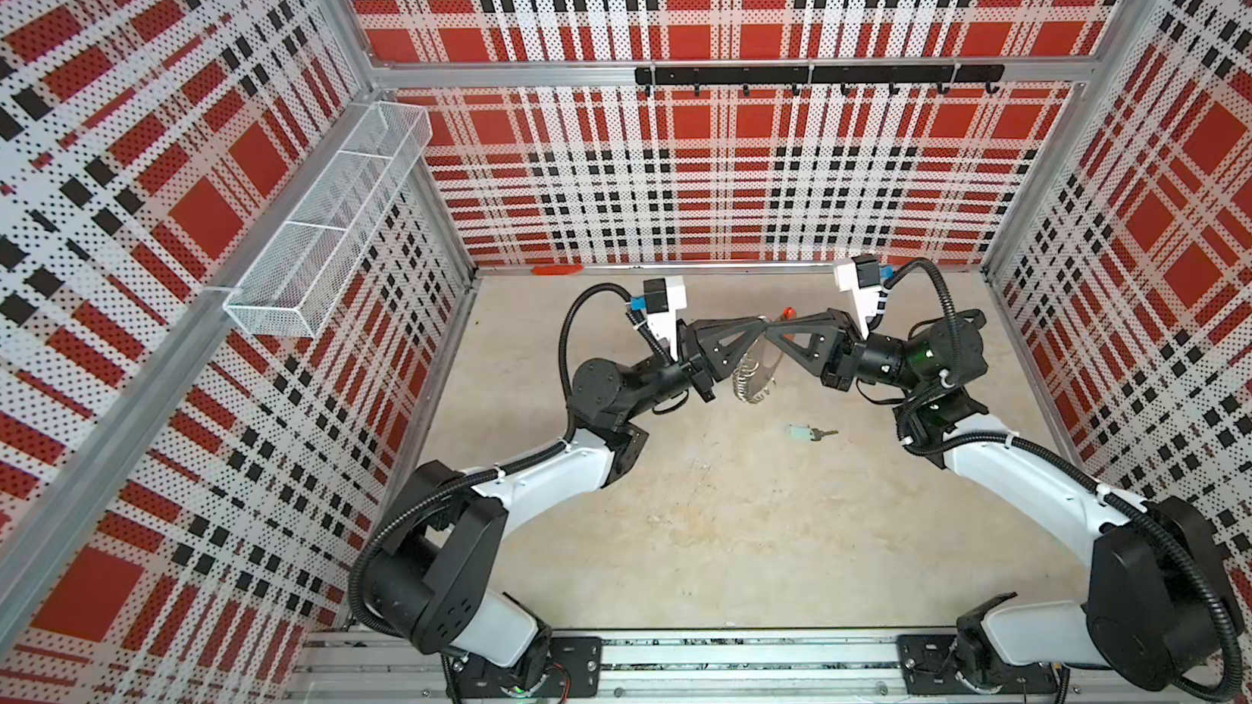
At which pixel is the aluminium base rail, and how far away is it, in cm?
(668, 694), 73.8 cm
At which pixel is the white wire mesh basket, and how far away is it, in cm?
(289, 295), 69.3 cm
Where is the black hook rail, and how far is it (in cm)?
(993, 76), 90.9 cm
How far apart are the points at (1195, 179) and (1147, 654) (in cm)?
64.9
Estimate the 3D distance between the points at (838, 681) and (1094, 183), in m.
0.90
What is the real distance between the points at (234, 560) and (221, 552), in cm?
2.7
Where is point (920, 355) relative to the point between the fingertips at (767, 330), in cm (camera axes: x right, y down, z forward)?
15.8, 2.7, -5.9
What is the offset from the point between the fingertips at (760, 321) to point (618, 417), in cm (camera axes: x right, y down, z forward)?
-16.6, 11.0, -2.2
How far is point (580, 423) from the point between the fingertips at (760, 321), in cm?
24.1
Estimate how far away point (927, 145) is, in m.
1.06
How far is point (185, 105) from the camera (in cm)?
61.4
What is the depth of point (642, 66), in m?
0.91
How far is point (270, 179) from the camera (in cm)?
73.6
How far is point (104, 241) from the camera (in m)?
0.53
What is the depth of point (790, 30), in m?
0.89
